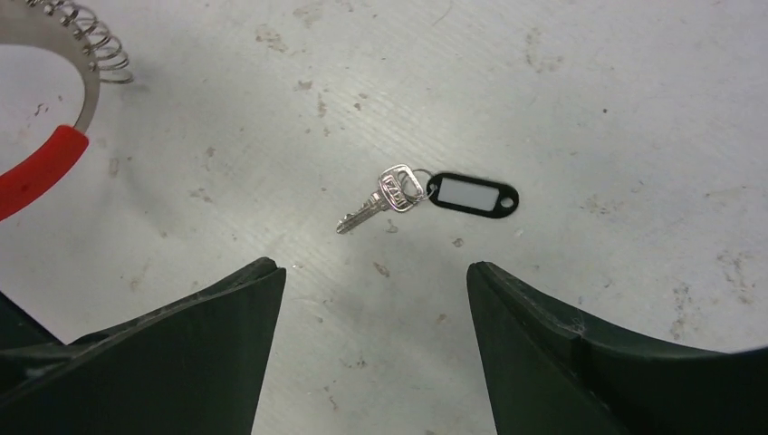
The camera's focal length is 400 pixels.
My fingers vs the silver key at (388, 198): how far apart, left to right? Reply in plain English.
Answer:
Close to 0.3 inches to the right.
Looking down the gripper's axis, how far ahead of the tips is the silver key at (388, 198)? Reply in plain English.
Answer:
Estimated 2.6 inches.
